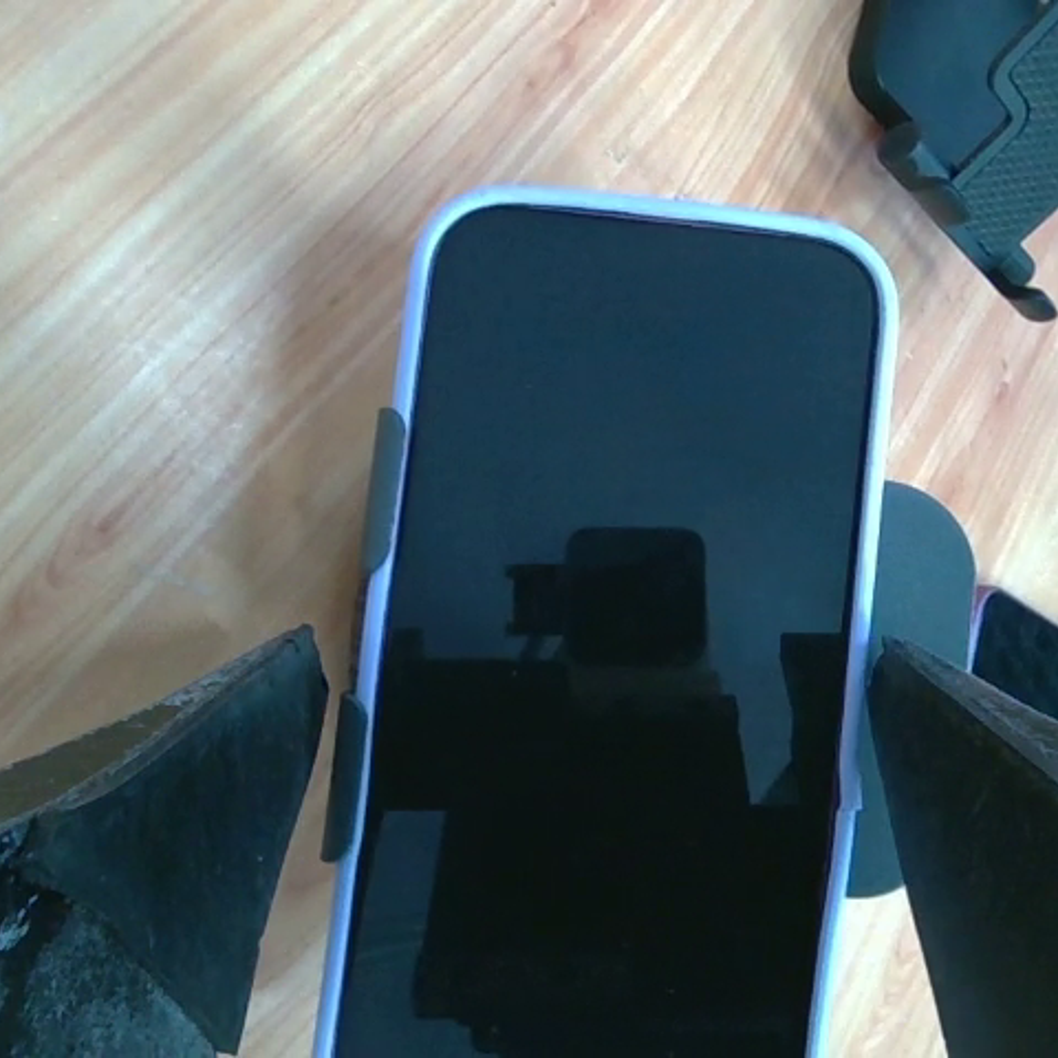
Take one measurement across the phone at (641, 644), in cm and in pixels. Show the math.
Physical size ≈ 7.4 cm
Edges: (363, 614), (863, 669)
Size in pixels = √((863 − 363)² + (669 − 614)²) = 503 px
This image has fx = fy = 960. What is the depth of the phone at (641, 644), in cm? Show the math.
Distance from the camera = focal length × physical size / size in pixels = 960 × 7.4 / 503 = 14.1 cm
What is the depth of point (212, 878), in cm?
10.6
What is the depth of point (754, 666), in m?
0.140
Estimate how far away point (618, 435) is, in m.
0.140
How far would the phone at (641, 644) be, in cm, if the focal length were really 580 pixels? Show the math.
Distance from the camera = focal length × physical size / size in pixels = 580 × 7.4 / 503 = 8.5 cm
